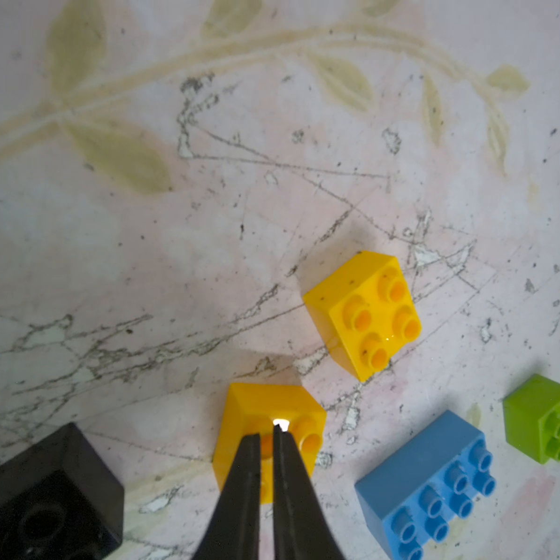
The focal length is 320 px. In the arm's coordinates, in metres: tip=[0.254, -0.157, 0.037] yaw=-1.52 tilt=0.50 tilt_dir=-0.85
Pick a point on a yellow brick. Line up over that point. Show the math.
Yellow brick: pixel (262, 404)
Spot straight below the gripper: (264, 447)
Offset right in the picture ≈ 0.002 m
Offset up in the picture ≈ 0.009 m
Picture right, in the arm's axes = (cos(yaw), sin(yaw)) = (cos(-1.52), sin(-1.52)) = (0.051, -0.999)
Picture up, in the arm's axes = (-sin(yaw), cos(yaw)) = (0.999, 0.051)
Move = offset right × picture right + offset up × picture up = 0.002 × (0.051, -0.999) + 0.009 × (0.999, 0.051) = (0.009, -0.002) m
Target = tip + move = (0.254, -0.157) + (0.009, -0.002) = (0.263, -0.159) m
Distance to move = √(0.009² + (-0.002)²) = 0.009 m
Lined up before the move (within 0.02 m)? 0.009 < 0.02, so yes
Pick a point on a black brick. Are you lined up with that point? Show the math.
Black brick: pixel (33, 497)
Spot straight below the gripper: (264, 447)
Offset right in the picture ≈ -0.060 m
Offset up in the picture ≈ 0.002 m
Picture right, in the arm's axes = (cos(yaw), sin(yaw)) = (cos(-1.52), sin(-1.52)) = (0.051, -0.999)
Picture up, in the arm's axes = (-sin(yaw), cos(yaw)) = (0.999, 0.051)
Move = offset right × picture right + offset up × picture up = -0.060 × (0.051, -0.999) + 0.002 × (0.999, 0.051) = (-0.001, 0.060) m
Target = tip + move = (0.254, -0.157) + (-0.001, 0.060) = (0.253, -0.097) m
Distance to move = √((-0.001)² + 0.060²) = 0.060 m
Lined up (within 0.02 m)? 0.060 ≥ 0.02, so no
